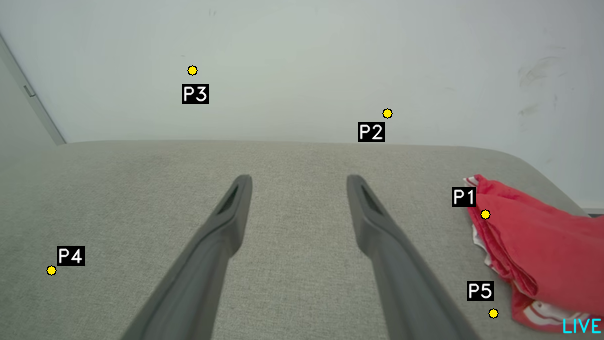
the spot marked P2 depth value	0.624 m
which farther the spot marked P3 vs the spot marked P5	The spot marked P3
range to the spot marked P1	0.273 m
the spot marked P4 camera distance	0.265 m
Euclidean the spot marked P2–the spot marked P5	0.491 m
